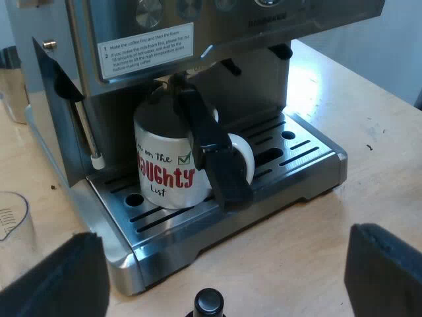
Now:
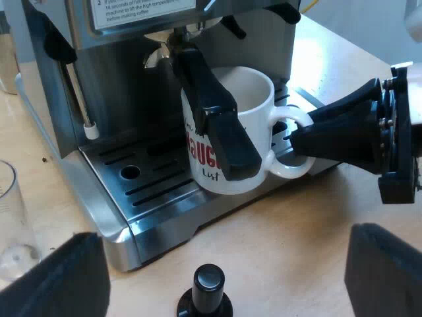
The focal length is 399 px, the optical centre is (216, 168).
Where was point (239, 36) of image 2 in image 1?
[235, 73]
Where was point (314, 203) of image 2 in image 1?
[310, 226]
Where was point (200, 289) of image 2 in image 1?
[200, 313]
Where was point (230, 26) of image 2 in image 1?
[227, 64]
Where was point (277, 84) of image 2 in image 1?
[273, 111]
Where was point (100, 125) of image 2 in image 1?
[106, 156]
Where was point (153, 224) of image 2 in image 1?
[156, 249]
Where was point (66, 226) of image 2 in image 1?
hidden
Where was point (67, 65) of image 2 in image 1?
[76, 103]
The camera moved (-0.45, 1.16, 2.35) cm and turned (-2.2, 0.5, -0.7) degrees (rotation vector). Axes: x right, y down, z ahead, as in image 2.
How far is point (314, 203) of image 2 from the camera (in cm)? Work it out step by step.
Same point in image 1: (310, 226)
Lens distortion: small
With the camera's turn undone = (310, 226) rotated by (2.2, -0.5, 0.7) degrees = (305, 211)
Disparity in x = 305 − 314 = -9 px, too small to triangulate
Depth by eye ≈ 46.5 cm
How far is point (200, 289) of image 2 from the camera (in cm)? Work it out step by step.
Same point in image 1: (200, 313)
Lens distortion: small
With the camera's turn undone = (200, 313) rotated by (2.2, -0.5, 0.7) degrees = (195, 296)
Disparity in y = 296 − 289 = 7 px, too small to triangulate
Depth by eye ≈ 30.7 cm
